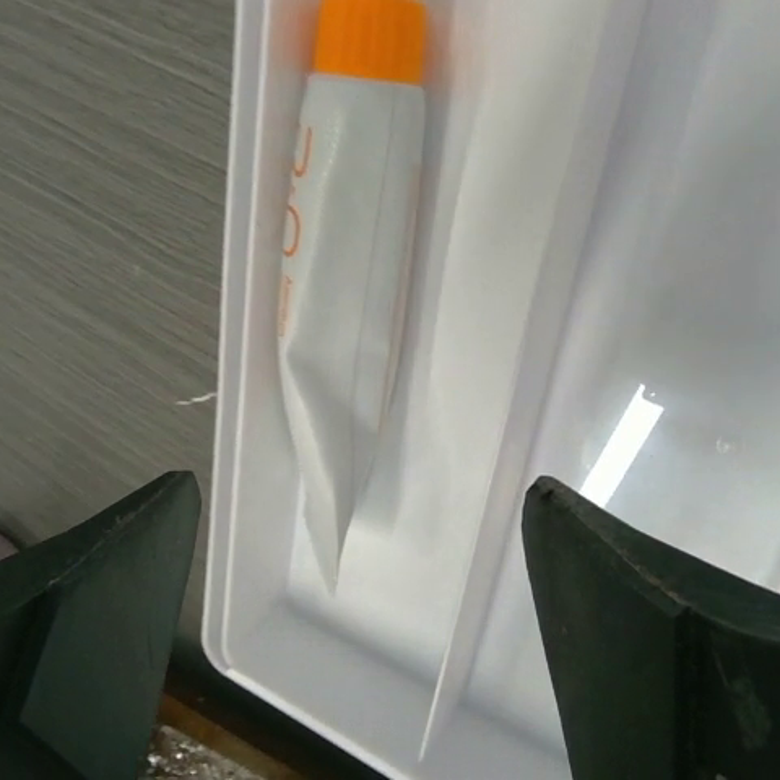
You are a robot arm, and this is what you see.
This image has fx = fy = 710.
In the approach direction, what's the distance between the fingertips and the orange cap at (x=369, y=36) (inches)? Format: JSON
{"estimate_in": 4}
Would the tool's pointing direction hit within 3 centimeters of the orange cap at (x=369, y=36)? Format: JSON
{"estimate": false}
